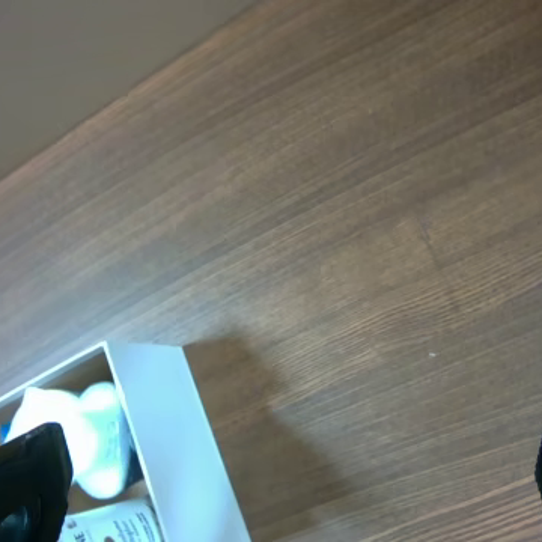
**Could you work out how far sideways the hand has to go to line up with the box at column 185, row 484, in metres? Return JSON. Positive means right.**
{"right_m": -0.099}

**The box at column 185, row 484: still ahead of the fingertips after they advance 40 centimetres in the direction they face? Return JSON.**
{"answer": false}

